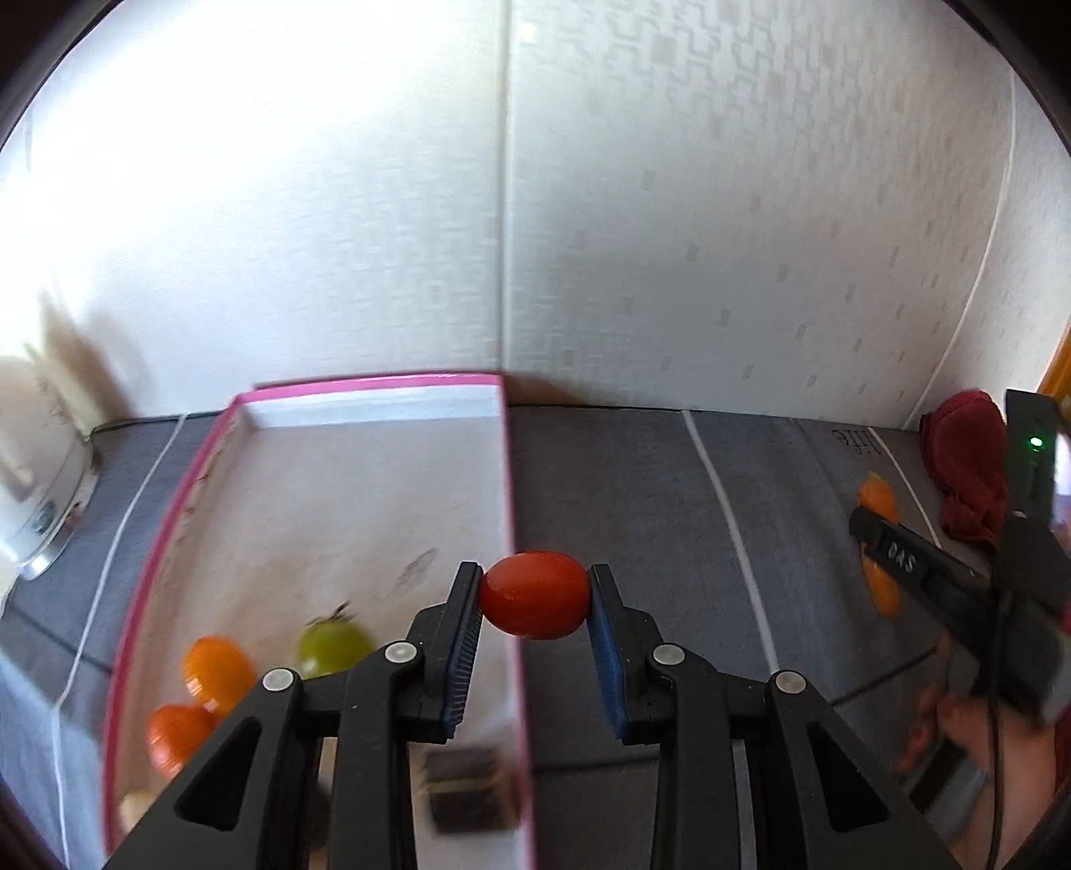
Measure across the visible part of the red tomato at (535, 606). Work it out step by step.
Real span: about 2.4 cm
Edges: (535, 551), (535, 639)
Apparent span = 639 - 551 = 88 px
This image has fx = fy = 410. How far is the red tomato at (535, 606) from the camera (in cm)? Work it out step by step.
Depth = focal length * real span / apparent span = 410 * 2.4 / 88 = 11.2 cm
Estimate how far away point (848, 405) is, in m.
0.266
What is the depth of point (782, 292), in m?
0.202
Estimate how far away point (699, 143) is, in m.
0.143
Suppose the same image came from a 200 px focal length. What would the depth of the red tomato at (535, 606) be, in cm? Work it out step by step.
Depth = focal length * real span / apparent span = 200 * 2.4 / 88 = 5.5 cm
